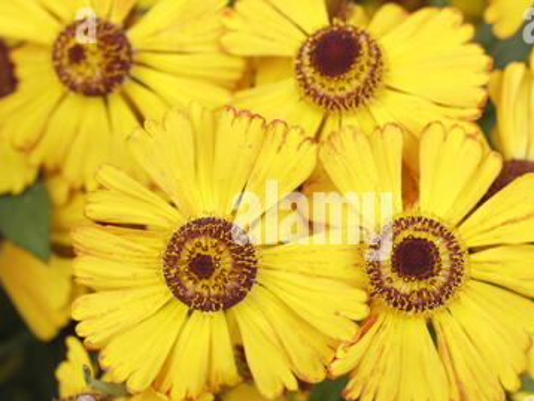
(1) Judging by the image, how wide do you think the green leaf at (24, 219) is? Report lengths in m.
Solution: 0.017 metres
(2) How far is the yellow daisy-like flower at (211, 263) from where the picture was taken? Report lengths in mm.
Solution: 266 millimetres
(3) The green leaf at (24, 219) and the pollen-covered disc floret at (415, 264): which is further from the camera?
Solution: The green leaf
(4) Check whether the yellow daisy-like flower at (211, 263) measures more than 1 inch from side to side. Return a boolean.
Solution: True
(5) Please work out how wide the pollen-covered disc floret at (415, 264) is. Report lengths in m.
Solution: 0.020 metres
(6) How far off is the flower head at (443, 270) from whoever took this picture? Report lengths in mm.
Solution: 268 millimetres
